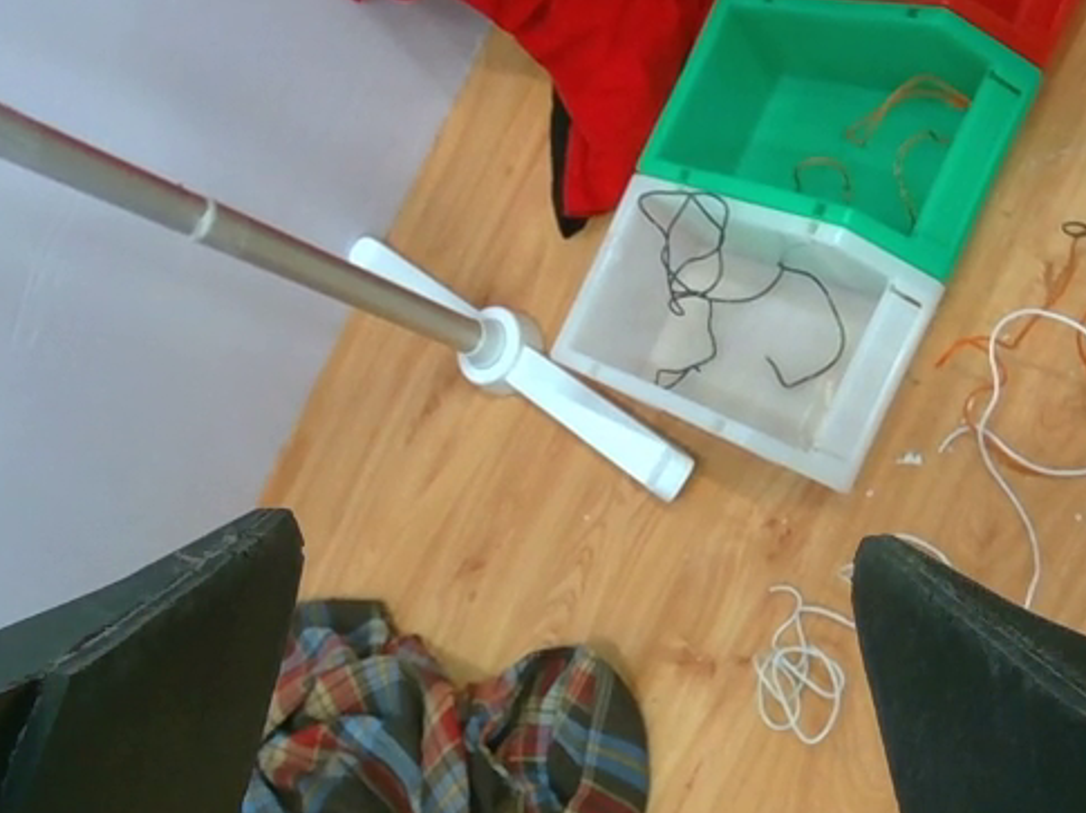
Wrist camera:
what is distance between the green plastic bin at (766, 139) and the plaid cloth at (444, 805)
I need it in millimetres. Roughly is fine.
About 446 mm.
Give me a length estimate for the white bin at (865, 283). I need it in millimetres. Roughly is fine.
Best guess, 184 mm.
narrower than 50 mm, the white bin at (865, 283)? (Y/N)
N.
